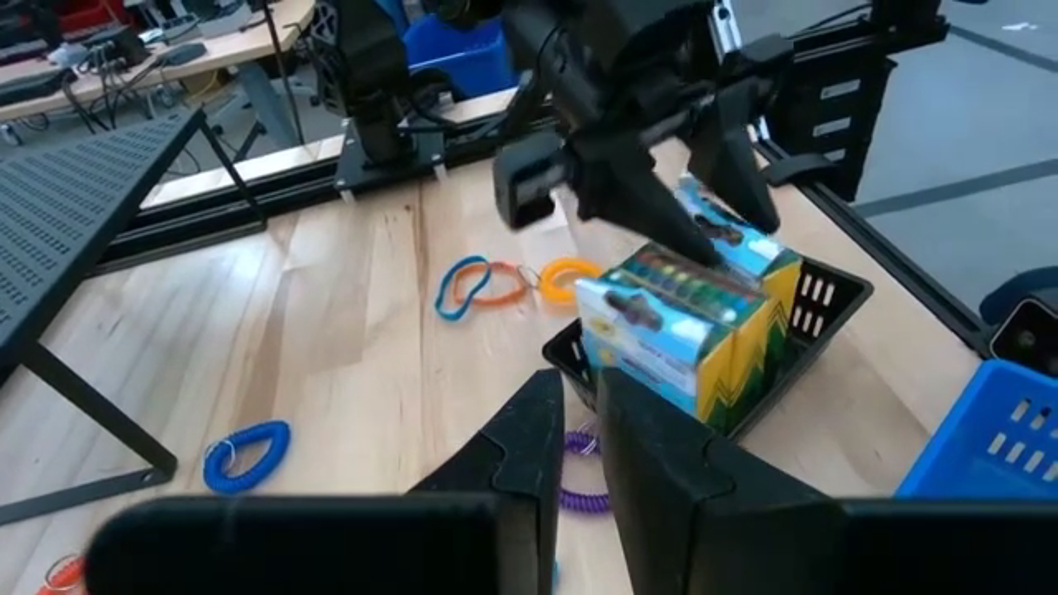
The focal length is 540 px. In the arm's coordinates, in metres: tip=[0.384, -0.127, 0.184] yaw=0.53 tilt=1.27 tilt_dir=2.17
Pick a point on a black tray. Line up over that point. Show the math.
Black tray: pixel (822, 301)
Where the gripper would land: below the image
Gap right in the image: about 0.132 m
Gap up in the image: about 0.173 m
Image right, in the arm's axes = (cos(yaw), sin(yaw)) = (cos(0.53), sin(0.53)) = (0.863, 0.506)
Image up, in the arm's axes = (-sin(yaw), cos(yaw)) = (-0.506, 0.863)
Move = gap right * image right + gap up * image up = 0.132 * (0.863, 0.506) + 0.173 * (-0.506, 0.863) = (0.026, 0.216) m
Goal = tip + move = (0.384, -0.127) + (0.026, 0.216) = (0.410, 0.089) m
Distance to move = sqrt(0.026^2 + 0.216^2) = 0.218 m
Already lined up (within 0.02 m)? 0.218 >= 0.02, so no
